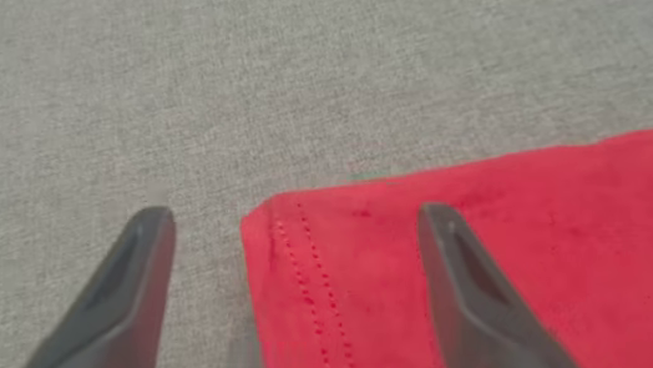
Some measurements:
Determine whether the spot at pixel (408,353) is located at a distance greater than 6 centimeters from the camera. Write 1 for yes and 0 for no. 1
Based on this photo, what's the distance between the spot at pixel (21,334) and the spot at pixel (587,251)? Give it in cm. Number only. 13.8
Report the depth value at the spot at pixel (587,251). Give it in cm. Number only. 14.0
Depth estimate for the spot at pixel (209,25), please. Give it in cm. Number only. 20.1
